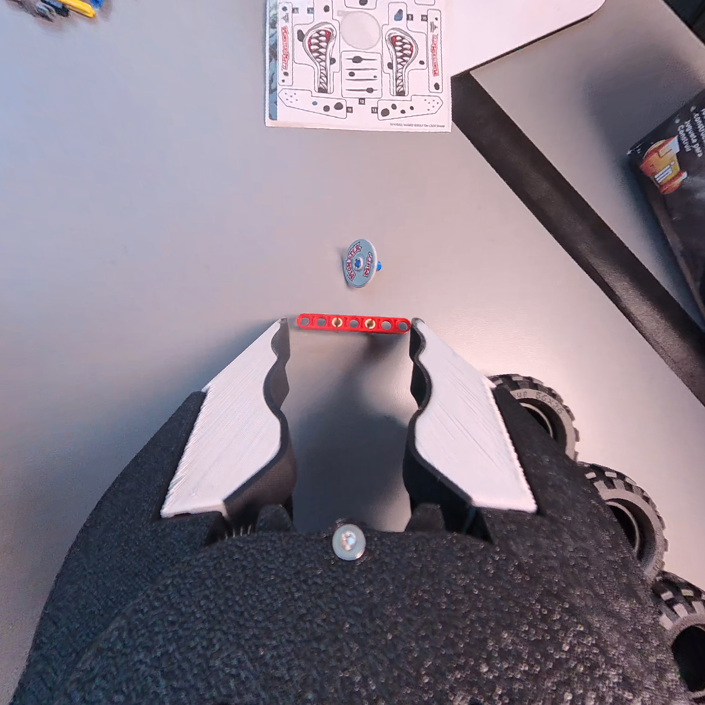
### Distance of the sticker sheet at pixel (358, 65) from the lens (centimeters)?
17.0 centimeters, roughly.

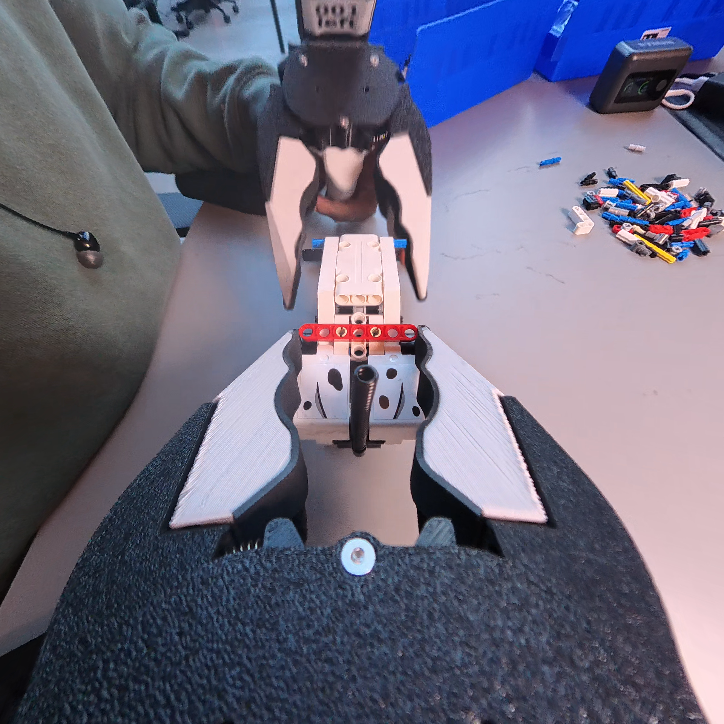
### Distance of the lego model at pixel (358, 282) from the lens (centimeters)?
15.2 centimeters, roughly.

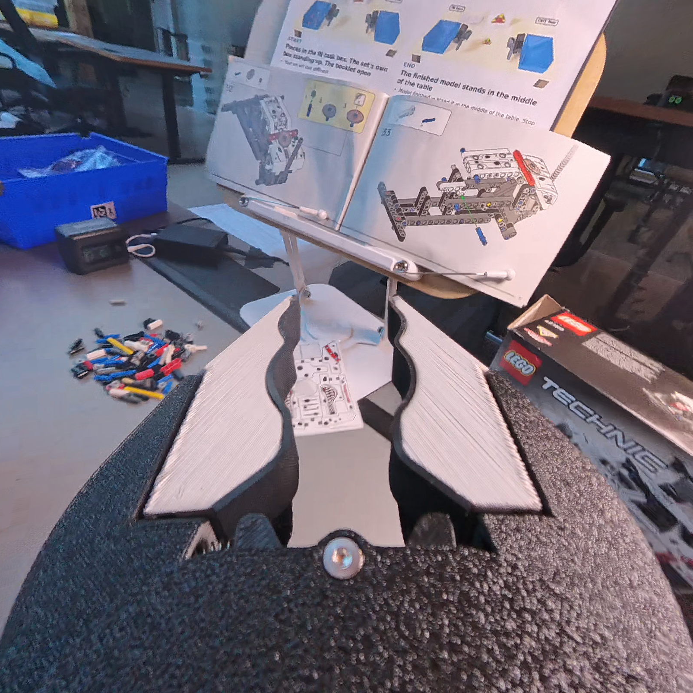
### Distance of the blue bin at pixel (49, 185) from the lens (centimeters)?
50.1 centimeters, roughly.

